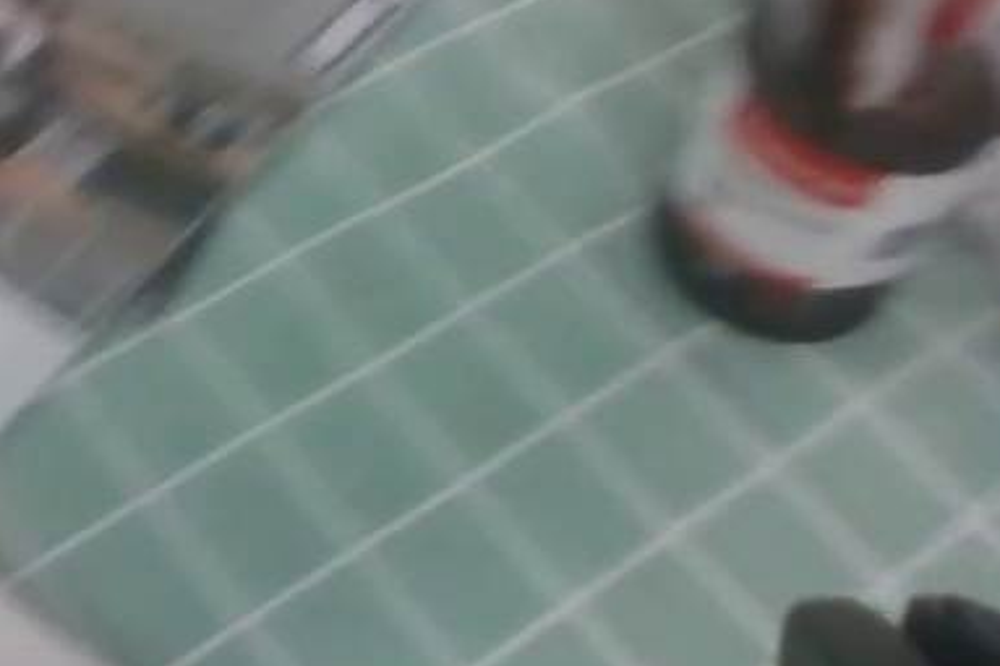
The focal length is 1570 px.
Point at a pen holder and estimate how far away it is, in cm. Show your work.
Position in the image: (797, 207)
Edges: (742, 49), (946, 213)
Size in the image = √((946 − 742)² + (213 − 49)²) = 262 px
Actual size ≈ 7.9 cm
Distance = focal length × actual size / size in the image = 1570 × 7.9 / 262 = 47.3 cm
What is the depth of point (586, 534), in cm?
46.4
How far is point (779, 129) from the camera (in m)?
0.447
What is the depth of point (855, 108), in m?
0.435
